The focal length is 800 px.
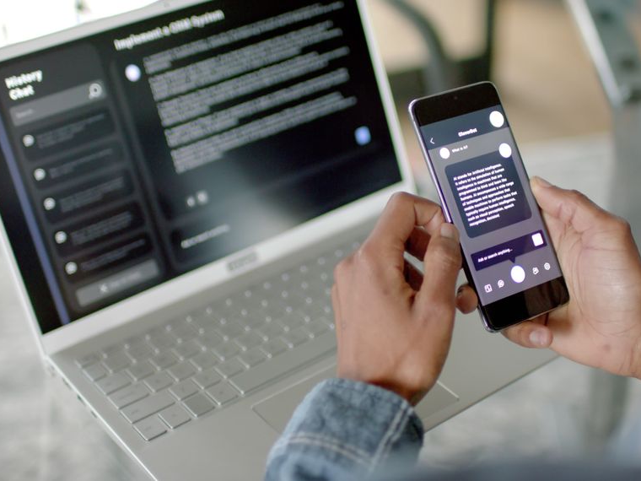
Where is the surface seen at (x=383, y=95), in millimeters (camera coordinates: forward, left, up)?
(1006, -79, 182)

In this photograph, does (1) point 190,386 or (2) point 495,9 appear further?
(2) point 495,9

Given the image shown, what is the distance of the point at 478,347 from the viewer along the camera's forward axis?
831 millimetres

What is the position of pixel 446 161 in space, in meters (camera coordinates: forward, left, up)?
(0.78, -0.12, 0.08)

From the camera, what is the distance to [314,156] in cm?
98

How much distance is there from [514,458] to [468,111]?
0.47 meters

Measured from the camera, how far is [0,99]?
0.81 metres

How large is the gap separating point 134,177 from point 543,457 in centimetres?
61

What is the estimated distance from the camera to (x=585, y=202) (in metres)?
0.78

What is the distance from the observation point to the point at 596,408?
133cm

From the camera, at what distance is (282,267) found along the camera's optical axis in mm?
960

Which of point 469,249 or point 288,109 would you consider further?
point 288,109

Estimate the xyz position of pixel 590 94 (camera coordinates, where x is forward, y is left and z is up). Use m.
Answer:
(2.72, -0.92, 0.49)

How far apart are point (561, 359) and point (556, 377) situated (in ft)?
0.16

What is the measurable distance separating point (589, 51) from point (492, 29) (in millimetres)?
1664

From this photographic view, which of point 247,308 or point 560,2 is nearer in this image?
point 247,308

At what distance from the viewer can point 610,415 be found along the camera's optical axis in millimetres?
1325

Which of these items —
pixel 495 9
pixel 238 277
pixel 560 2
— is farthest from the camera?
pixel 560 2

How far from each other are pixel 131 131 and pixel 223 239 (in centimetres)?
16

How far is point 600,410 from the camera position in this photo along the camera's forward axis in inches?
52.4

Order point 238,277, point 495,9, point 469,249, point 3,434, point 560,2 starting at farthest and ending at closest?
point 560,2 → point 495,9 → point 3,434 → point 238,277 → point 469,249

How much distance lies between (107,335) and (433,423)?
0.36 meters

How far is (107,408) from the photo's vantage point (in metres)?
0.77
